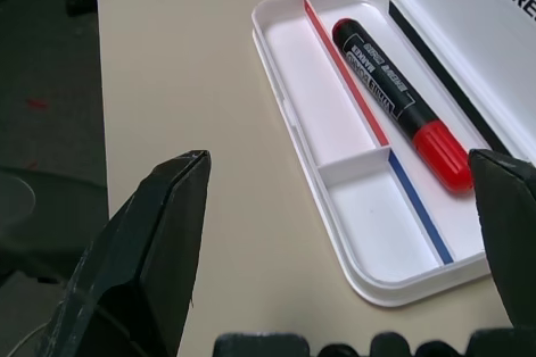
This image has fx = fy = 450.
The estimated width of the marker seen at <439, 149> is 0.7 inches.
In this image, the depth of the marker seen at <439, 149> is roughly 7.8 inches.
